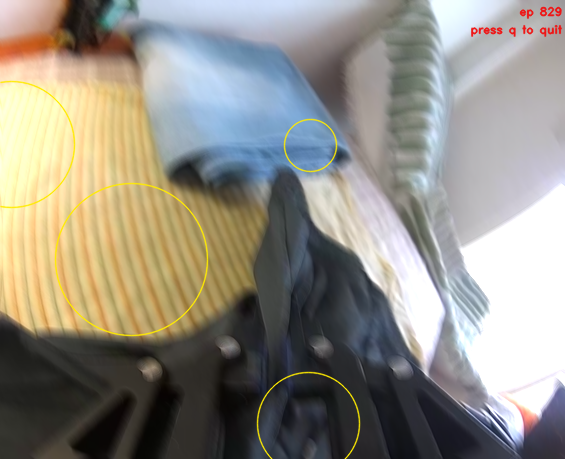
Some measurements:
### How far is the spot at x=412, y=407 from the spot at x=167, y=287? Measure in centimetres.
14.6

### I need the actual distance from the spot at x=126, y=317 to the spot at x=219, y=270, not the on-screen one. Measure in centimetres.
7.4

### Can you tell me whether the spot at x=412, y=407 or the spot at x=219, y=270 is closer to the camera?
spot at x=412, y=407

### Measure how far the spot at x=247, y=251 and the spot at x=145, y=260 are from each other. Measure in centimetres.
8.1

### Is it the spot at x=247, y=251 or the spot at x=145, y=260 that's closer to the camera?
spot at x=145, y=260

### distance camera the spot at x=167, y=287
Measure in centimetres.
14.8

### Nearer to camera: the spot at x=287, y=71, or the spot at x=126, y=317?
spot at x=126, y=317

